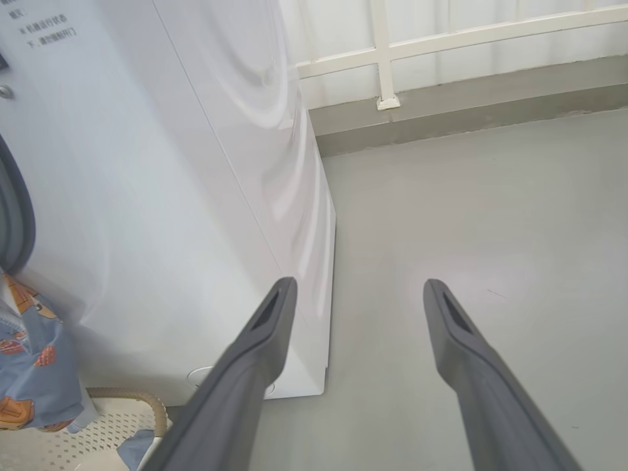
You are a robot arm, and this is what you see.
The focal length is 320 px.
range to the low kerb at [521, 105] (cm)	86.4
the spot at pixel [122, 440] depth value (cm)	45.7
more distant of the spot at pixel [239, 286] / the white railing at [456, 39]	white railing at [456, 39]
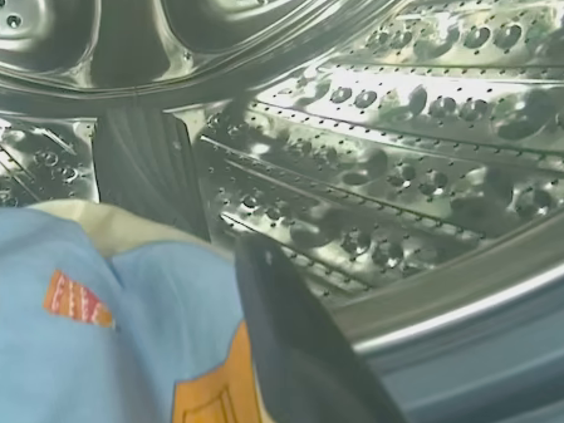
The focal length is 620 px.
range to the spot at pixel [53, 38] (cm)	35.7
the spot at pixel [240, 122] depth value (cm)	36.4
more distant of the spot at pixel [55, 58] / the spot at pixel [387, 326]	spot at pixel [55, 58]
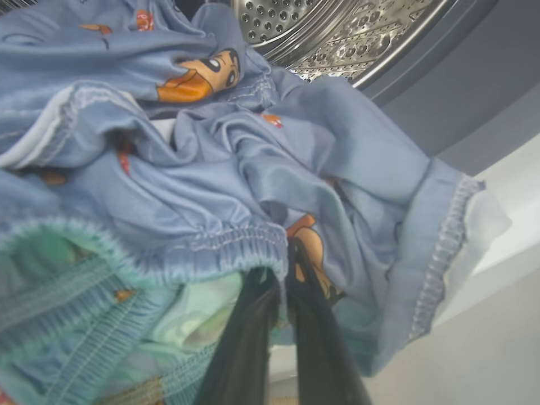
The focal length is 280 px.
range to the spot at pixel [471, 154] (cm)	9.2
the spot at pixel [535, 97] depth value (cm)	8.1
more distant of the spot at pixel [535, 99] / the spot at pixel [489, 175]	spot at pixel [489, 175]
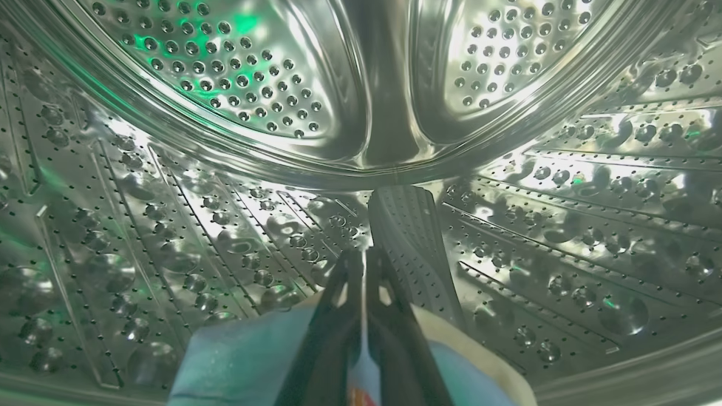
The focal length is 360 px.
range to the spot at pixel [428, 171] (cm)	32.8
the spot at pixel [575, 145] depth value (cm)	26.2
